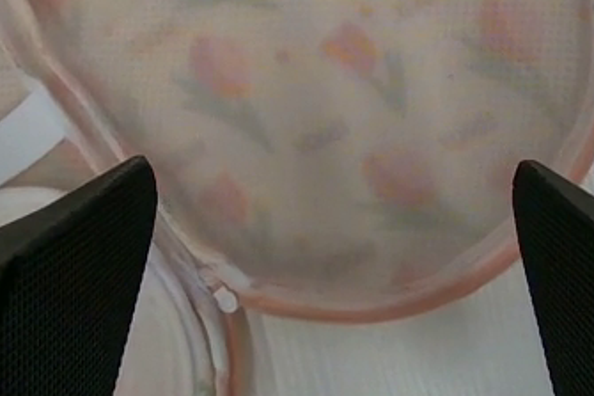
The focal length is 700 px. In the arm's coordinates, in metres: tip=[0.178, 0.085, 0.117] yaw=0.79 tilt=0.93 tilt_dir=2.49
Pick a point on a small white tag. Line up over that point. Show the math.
Small white tag: at (34, 128)
Going straight down, the gripper lands at: (388, 160)
Error right in the picture ≈ -0.135 m
Error up in the picture ≈ 0.011 m
Picture right, in the arm's axes = (cos(yaw), sin(yaw)) = (cos(0.79), sin(0.79)) = (0.704, 0.710)
Picture up, in the arm's axes = (-sin(yaw), cos(yaw)) = (-0.710, 0.704)
Move = error right × picture right + error up × picture up = -0.135 × (0.704, 0.710) + 0.011 × (-0.710, 0.704) = (-0.103, -0.088) m
Goal = tip + move = (0.178, 0.085) + (-0.103, -0.088) = (0.075, -0.003) m
Length of the move = √((-0.103)² + (-0.088)²) = 0.135 m
Lined up before the move (within 0.02 m)? 0.135 ≥ 0.02, so no
